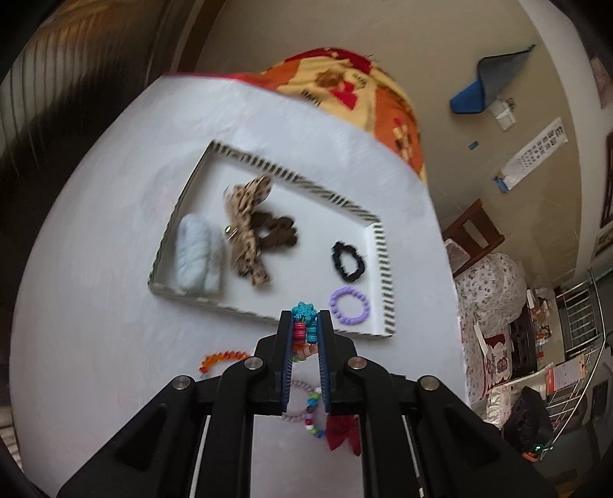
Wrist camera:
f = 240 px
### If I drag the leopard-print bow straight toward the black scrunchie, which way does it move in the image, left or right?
right

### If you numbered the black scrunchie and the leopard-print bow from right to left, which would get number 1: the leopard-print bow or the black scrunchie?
the black scrunchie

